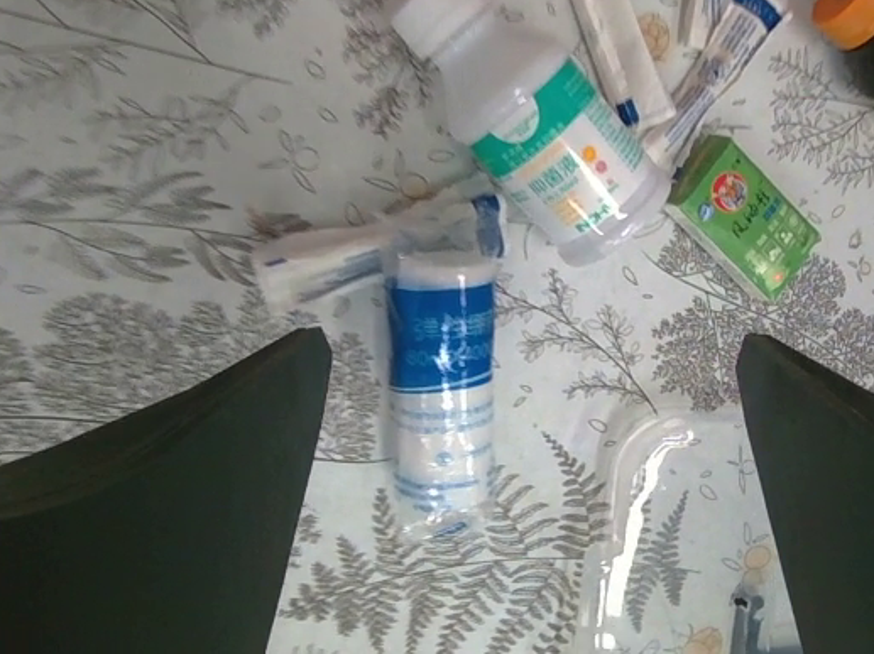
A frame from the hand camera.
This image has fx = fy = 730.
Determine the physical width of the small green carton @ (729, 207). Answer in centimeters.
About 3.6 centimeters

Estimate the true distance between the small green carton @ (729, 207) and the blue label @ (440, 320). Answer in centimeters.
About 11.7 centimeters

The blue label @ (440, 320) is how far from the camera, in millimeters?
About 223 millimeters

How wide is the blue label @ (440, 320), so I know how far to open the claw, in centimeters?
About 3.1 centimeters

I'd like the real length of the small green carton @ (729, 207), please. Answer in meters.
About 0.060 meters

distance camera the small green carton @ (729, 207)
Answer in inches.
About 10.6 inches

